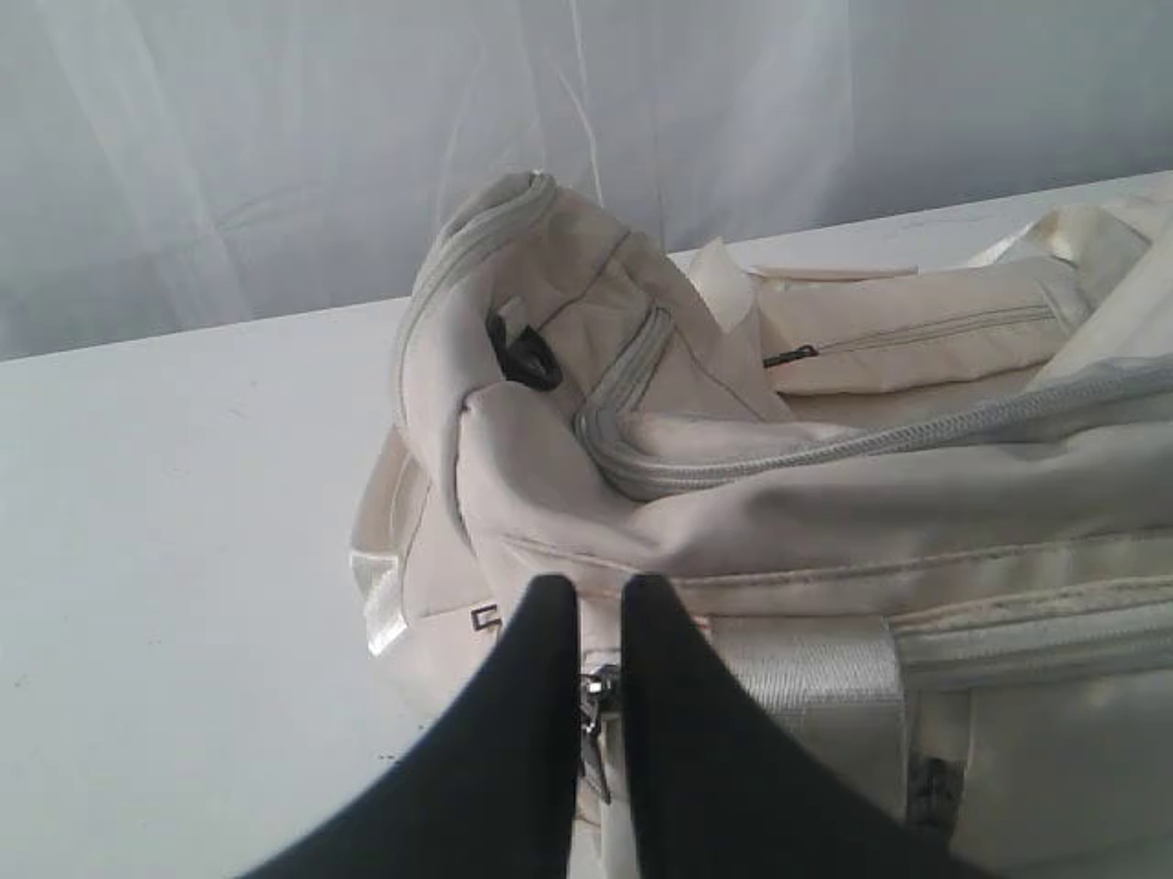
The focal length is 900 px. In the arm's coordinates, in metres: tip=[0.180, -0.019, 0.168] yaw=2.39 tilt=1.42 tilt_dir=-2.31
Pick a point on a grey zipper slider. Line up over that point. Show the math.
Grey zipper slider: pixel (600, 685)
Spot straight below the gripper: below the picture
Gap right in the picture ≈ -0.002 m
Gap up in the picture ≈ 0.059 m
Picture right, in the arm's axes = (cos(yaw), sin(yaw)) = (cos(2.39), sin(2.39)) = (-0.731, 0.683)
Picture up, in the arm's axes = (-sin(yaw), cos(yaw)) = (-0.683, -0.731)
Move = gap right × picture right + gap up × picture up = -0.002 × (-0.731, 0.683) + 0.059 × (-0.683, -0.731) = (-0.039, -0.044) m
New position = tip + move = (0.180, -0.019) + (-0.039, -0.044) = (0.141, -0.063) m
Length of the move = √((-0.039)² + (-0.044)²) = 0.059 m
Lined up before moving (within 0.02 m)? 0.059 ≥ 0.02, so no
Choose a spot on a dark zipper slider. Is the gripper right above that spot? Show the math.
Dark zipper slider: pixel (800, 352)
Spot straight below the gripper: below the picture
Gap right in the picture ≈ 0.114 m
Gap up in the picture ≈ 0.373 m
Picture right, in the arm's axes = (cos(yaw), sin(yaw)) = (cos(2.39), sin(2.39)) = (-0.731, 0.683)
Picture up, in the arm's axes = (-sin(yaw), cos(yaw)) = (-0.683, -0.731)
Move = gap right × picture right + gap up × picture up = 0.114 × (-0.731, 0.683) + 0.373 × (-0.683, -0.731) = (-0.338, -0.195) m
New position = tip + move = (0.180, -0.019) + (-0.338, -0.195) = (-0.158, -0.214) m
Length of the move = √((-0.338)² + (-0.195)²) = 0.390 m
Lined up (within 0.02 m)? 0.390 ≥ 0.02, so no
